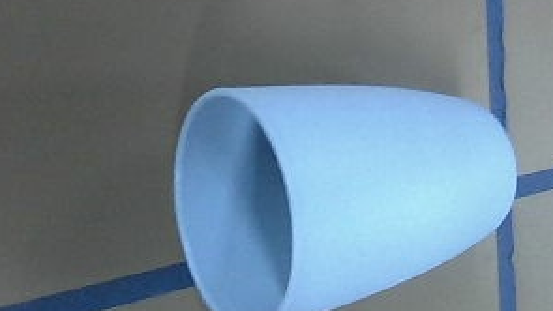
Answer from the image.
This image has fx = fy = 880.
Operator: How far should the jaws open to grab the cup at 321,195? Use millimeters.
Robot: 70
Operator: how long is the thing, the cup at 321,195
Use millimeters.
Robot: 116
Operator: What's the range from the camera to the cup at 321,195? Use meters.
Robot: 0.255
